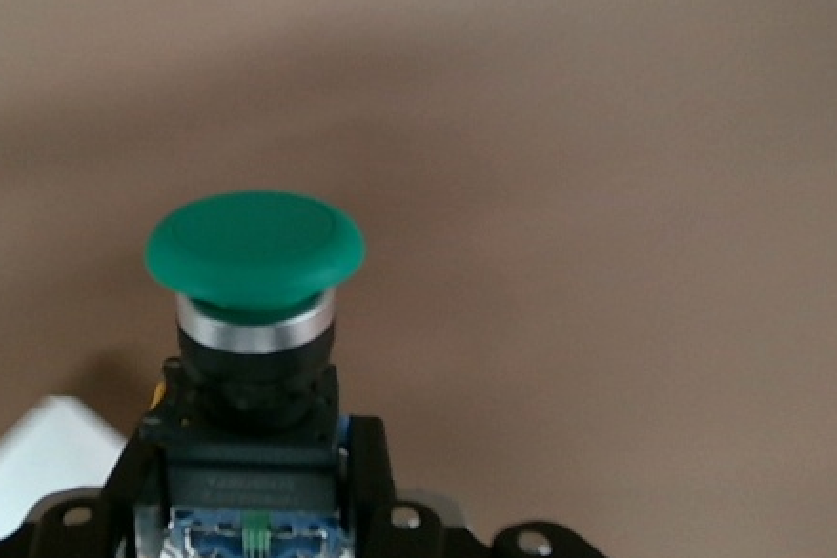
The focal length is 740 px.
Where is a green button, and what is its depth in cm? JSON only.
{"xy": [252, 256], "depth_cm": 12.9}
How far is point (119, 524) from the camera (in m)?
0.121
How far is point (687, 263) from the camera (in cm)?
37.0
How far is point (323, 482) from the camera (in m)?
0.137
